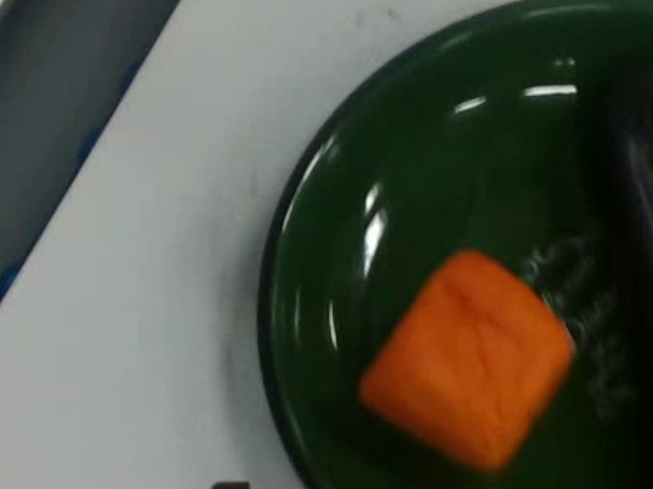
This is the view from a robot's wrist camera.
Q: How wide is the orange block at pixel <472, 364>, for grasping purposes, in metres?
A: approximately 0.050 metres
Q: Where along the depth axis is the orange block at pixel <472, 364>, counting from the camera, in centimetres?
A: approximately 31.2 centimetres
